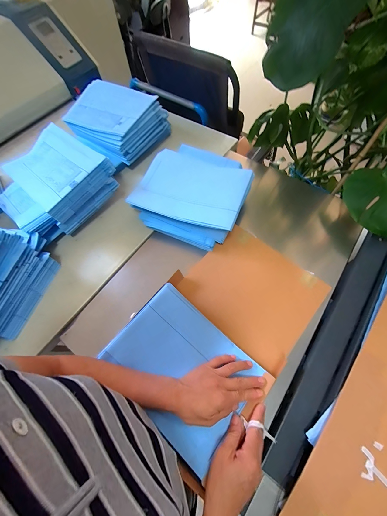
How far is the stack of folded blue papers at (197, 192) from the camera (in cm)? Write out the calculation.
Edges: (144, 175), (239, 214)
True span ≈ 29.9 cm
Span in the image = √((239 - 144)² + (214 - 175)²) = 103 px
Focal length ≈ 210 px
Distance from the camera = focal length · true span / span in the image = 210 · 29.9 / 103 = 61.0 cm
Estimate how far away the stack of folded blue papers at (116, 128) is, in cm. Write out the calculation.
Edges: (83, 90), (164, 139)
True span ≈ 33.3 cm
Span in the image = √((164 - 83)² + (139 - 90)²) = 95 px
Distance from the camera = focal length · true span / span in the image = 210 · 33.3 / 95 = 73.6 cm
